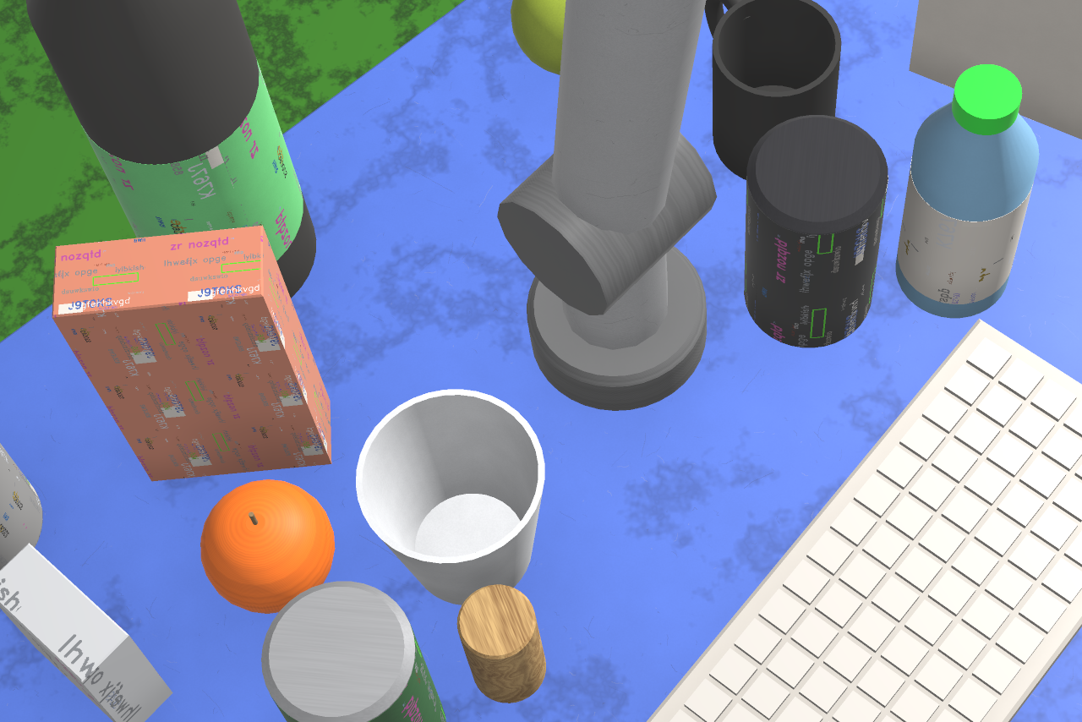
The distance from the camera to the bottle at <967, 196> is 94.9 cm.
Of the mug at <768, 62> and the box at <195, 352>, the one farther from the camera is the mug.
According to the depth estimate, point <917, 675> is 94.7 cm from the camera.
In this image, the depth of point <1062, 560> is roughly 96.7 cm.
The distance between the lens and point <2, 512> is 98.1 cm.
